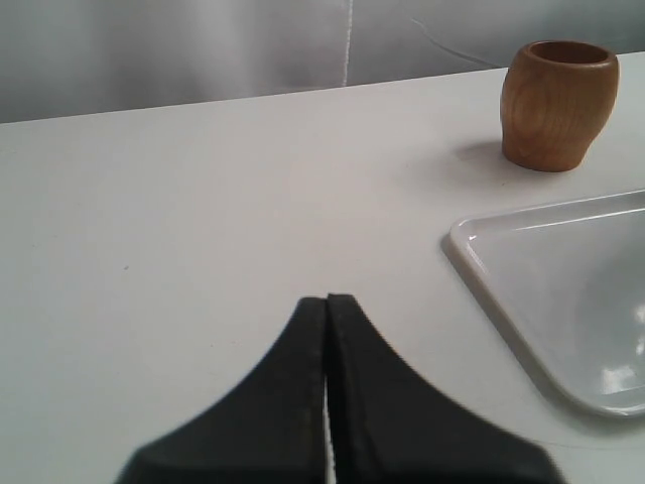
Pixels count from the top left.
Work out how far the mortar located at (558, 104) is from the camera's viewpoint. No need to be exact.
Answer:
41 centimetres.
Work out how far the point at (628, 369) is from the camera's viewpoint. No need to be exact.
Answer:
28 centimetres.
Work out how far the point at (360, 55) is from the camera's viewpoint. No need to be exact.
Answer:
69 centimetres.
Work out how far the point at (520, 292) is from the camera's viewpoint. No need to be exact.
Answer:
34 centimetres.
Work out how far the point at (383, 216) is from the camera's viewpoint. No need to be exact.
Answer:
42 centimetres.
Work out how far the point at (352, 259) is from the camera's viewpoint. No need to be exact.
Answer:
39 centimetres.
